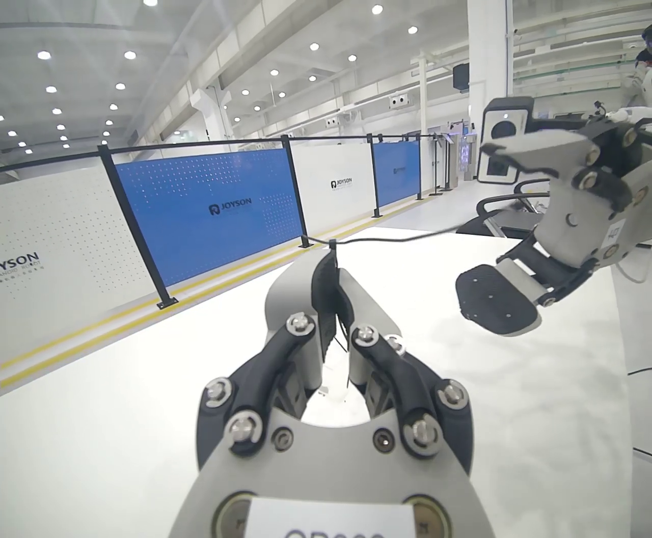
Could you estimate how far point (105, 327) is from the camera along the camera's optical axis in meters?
1.511

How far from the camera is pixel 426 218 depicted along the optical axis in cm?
294.7

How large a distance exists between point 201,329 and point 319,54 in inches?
320.80

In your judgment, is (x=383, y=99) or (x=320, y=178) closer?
(x=320, y=178)

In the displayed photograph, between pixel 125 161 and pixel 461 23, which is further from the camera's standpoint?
pixel 461 23

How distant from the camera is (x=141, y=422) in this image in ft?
0.822

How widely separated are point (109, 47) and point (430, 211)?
23.884 ft

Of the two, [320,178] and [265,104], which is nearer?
[320,178]

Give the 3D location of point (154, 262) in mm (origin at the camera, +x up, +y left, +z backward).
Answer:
(53, 1256, -1664)

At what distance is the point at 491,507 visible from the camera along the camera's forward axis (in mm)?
147

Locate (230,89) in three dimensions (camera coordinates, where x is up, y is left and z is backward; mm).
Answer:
(4981, 2827, -6470)

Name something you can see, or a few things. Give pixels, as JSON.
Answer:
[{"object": "black zip tie", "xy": [386, 239]}]

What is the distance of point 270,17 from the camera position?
5231 mm

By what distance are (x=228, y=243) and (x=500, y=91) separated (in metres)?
5.291

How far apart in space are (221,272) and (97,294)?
88.2cm

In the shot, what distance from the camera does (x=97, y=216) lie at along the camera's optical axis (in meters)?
1.377

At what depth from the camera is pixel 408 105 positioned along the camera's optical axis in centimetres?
647.4

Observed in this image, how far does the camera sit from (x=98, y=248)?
1.414m
